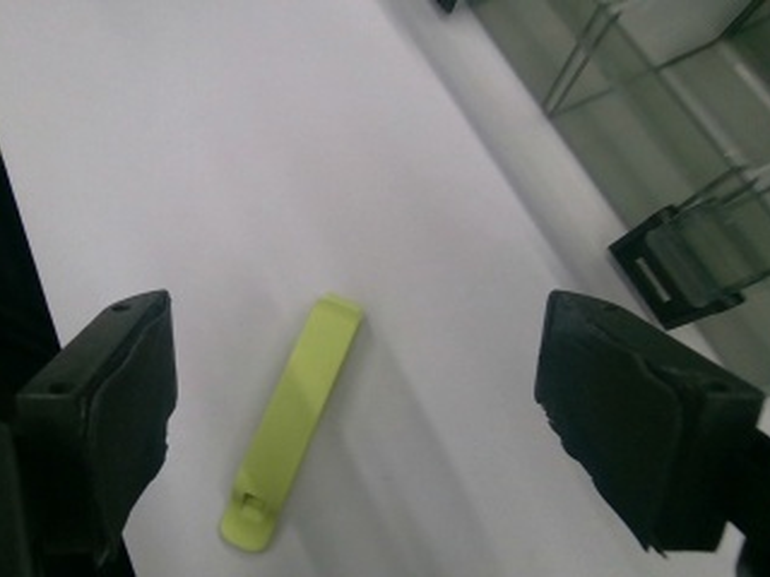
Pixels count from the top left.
length (the yellow-green clip): 6.7 centimeters
true width of the yellow-green clip: 1.3 centimeters
depth to the yellow-green clip: 13.1 centimeters
